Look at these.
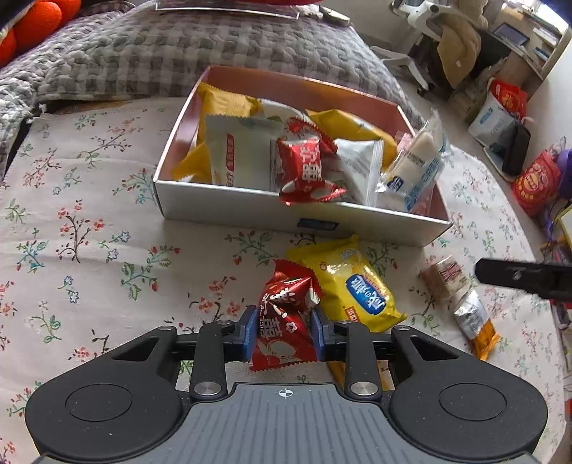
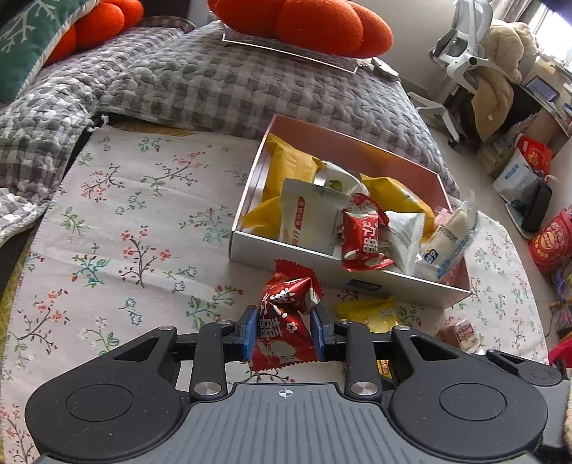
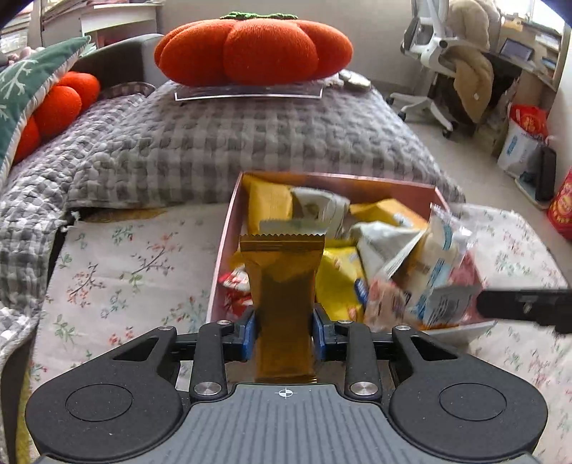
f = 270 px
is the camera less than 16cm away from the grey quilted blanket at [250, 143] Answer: no
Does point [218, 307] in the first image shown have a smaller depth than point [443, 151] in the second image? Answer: yes
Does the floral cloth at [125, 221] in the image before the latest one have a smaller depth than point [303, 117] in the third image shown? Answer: yes
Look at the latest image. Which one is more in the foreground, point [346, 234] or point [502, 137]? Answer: point [346, 234]
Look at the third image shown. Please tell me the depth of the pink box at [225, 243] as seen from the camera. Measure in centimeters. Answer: 23cm
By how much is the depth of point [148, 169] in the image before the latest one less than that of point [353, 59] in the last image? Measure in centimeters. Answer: 144cm
